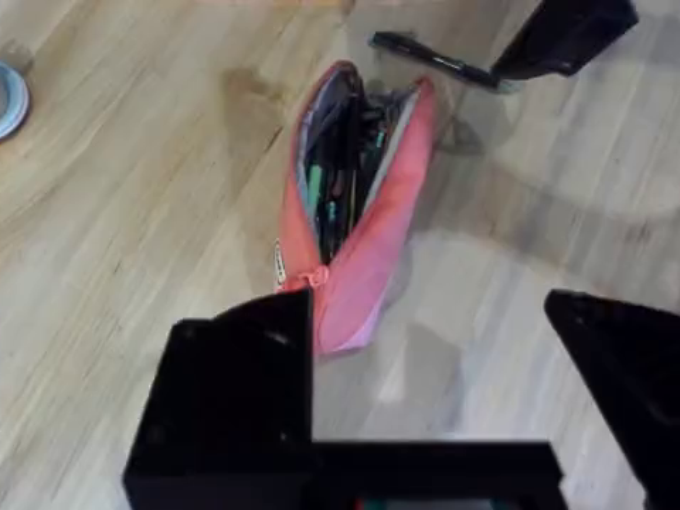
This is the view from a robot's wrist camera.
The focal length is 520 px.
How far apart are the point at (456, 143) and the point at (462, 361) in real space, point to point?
19.8 cm
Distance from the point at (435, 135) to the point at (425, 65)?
7.3 cm
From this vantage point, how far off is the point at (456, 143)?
48.4 cm
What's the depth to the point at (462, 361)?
43.2 cm
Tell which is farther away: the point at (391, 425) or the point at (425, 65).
the point at (425, 65)
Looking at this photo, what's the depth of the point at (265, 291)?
42.7 cm
